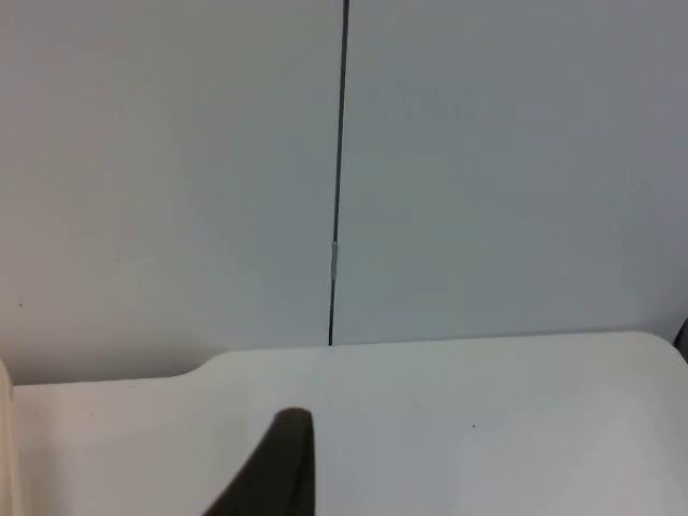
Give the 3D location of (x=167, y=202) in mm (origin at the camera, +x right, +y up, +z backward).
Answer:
(-151, 64, -566)

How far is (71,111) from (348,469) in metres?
0.385

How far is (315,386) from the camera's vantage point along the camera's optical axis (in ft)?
2.236

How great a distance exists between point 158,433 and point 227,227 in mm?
210

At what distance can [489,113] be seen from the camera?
0.542m

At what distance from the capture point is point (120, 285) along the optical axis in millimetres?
626

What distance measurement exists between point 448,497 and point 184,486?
236mm

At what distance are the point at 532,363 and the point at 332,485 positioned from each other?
0.269 meters

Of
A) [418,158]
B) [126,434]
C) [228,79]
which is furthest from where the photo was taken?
[126,434]

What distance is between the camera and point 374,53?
49.2 centimetres

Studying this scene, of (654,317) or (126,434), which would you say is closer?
(126,434)

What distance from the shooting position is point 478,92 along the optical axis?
52.7 centimetres

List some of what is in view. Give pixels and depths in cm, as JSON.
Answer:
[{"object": "bare desk", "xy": [484, 420], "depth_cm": 65.8}, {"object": "grey partition wall", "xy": [484, 162], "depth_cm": 57.6}]

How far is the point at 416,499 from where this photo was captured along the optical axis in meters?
0.587

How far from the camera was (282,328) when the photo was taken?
2.285 feet

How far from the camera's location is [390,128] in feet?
1.770

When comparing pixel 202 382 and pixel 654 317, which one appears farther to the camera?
pixel 654 317

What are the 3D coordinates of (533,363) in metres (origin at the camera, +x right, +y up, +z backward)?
(0.209, -0.096, -0.722)
